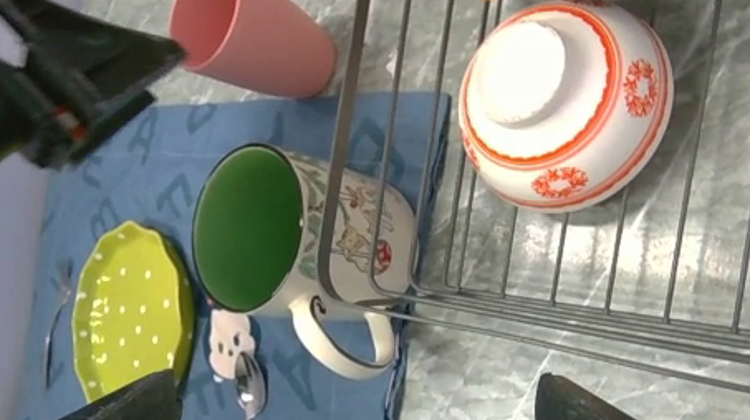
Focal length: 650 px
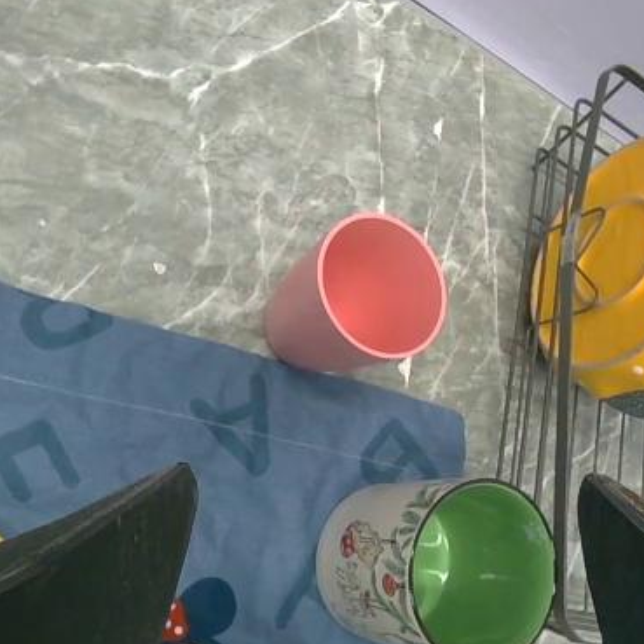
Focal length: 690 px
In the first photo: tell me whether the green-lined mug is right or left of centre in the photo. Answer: Left
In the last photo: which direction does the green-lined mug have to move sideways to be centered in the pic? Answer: Left
